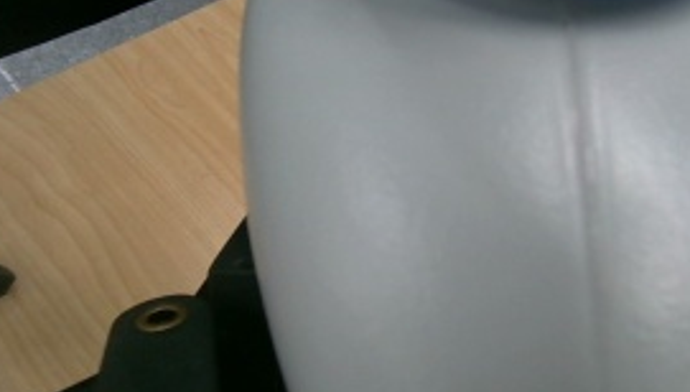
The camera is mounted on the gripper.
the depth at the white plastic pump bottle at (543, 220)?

2.2 inches

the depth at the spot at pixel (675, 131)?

2.2 inches

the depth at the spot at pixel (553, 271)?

2.1 inches

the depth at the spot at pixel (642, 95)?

2.3 inches

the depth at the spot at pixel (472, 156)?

2.3 inches

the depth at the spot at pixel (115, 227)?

16.0 inches

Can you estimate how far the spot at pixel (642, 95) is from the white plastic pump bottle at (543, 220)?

0.7 inches

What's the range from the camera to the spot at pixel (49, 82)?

19.6 inches

